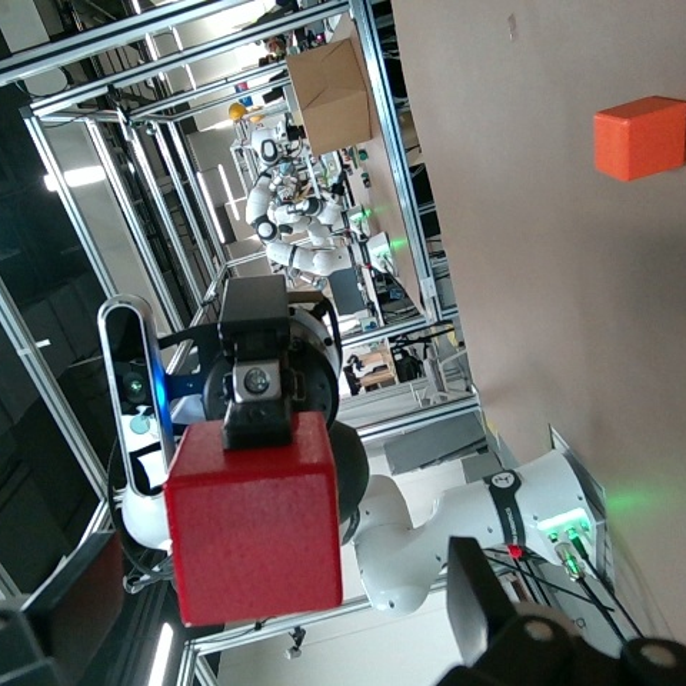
Is the red block at (253, 513)'s width under 2.6 cm? (Y/N)
N.
Length of the straight line joining the red block at (253, 513) and the orange block at (640, 135), in cm?
42.9 cm.
Could you estimate how far the red block at (253, 513) is from the camera, in cm?
18.4 cm.
